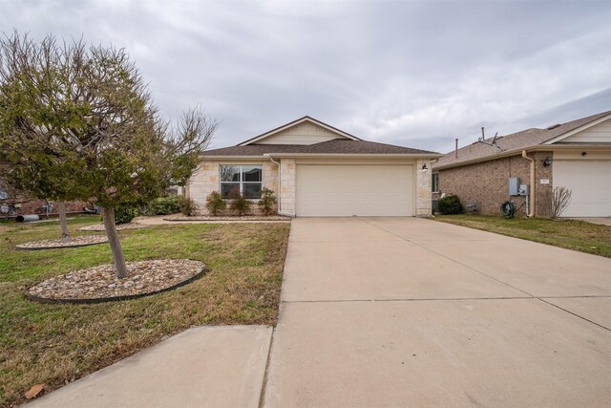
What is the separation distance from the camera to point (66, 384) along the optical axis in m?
2.00

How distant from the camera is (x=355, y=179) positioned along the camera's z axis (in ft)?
43.3

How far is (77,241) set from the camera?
7527mm

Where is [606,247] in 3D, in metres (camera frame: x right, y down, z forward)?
(6.76, 0.99, 6.48)

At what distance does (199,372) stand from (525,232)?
998 centimetres

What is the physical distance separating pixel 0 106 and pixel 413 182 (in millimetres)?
13070

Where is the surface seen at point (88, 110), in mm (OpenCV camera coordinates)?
(-2434, -1049, 3236)

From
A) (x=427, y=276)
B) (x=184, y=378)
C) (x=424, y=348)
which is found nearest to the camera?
(x=184, y=378)

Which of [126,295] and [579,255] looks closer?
[126,295]

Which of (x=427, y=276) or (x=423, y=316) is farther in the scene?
(x=427, y=276)

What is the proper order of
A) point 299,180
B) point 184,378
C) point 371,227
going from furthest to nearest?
point 299,180
point 371,227
point 184,378

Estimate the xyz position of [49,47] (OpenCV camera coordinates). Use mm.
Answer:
(-3079, -1881, 3469)

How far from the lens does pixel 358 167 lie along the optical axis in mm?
13195

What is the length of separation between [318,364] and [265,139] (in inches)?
583

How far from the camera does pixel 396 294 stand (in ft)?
12.1

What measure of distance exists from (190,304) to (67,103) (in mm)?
2567

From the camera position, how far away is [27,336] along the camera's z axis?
2648 mm

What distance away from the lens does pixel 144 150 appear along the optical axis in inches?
140

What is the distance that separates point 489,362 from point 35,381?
10.8 feet

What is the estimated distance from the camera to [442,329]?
9.07ft

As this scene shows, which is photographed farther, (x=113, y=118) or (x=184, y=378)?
(x=113, y=118)

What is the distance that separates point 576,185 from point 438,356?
49.0 ft

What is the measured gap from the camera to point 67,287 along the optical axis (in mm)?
3957
